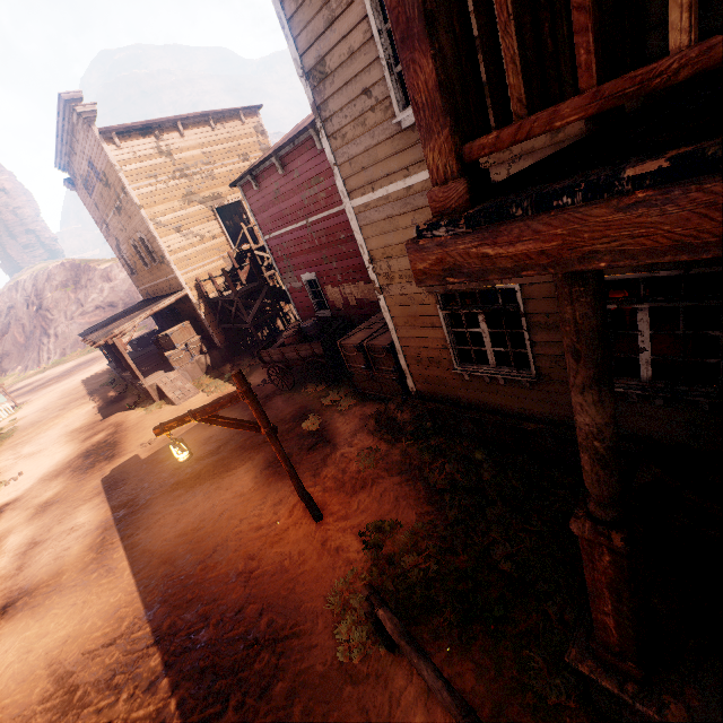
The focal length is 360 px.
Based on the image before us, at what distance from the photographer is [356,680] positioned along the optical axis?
4.46 meters

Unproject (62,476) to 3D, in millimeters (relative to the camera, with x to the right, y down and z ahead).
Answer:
(-11249, 4317, 13609)

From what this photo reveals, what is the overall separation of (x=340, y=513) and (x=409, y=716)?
10.7ft

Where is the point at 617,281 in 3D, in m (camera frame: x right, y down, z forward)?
(2.96, -0.92, 4.18)

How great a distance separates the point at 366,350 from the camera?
31.2 ft

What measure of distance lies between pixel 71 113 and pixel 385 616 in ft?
67.6

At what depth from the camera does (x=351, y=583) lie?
221 inches

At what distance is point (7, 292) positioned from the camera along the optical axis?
208ft

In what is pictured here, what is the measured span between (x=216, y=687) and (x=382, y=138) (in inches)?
313

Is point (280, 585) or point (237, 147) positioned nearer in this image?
point (280, 585)

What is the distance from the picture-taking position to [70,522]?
10.4 metres

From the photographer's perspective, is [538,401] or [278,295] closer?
[538,401]

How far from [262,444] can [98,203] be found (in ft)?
63.2

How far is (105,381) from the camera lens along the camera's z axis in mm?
26750

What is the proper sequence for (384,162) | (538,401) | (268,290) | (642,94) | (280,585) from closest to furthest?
(642,94) → (384,162) → (538,401) → (280,585) → (268,290)

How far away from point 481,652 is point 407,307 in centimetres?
497

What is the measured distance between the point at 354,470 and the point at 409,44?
7.53 m

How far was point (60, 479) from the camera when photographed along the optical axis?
13398mm

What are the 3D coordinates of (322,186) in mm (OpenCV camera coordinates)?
(-1131, -5066, 10492)

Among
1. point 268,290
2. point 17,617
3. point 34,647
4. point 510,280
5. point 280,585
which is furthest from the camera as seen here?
point 268,290

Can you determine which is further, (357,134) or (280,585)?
(280,585)

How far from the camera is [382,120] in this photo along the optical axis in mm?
4922

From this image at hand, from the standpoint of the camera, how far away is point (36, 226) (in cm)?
7419
